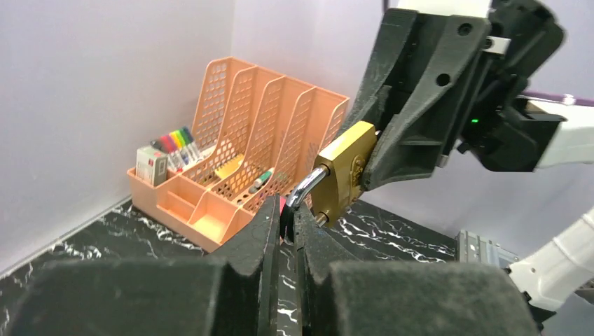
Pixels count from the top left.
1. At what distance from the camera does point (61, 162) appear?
50.1 cm
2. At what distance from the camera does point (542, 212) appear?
69.5 cm
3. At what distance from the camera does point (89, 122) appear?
51.3 cm
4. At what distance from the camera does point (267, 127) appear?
72.9 cm
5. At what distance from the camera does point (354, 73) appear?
69.5 cm
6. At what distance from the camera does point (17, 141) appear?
43.6 cm
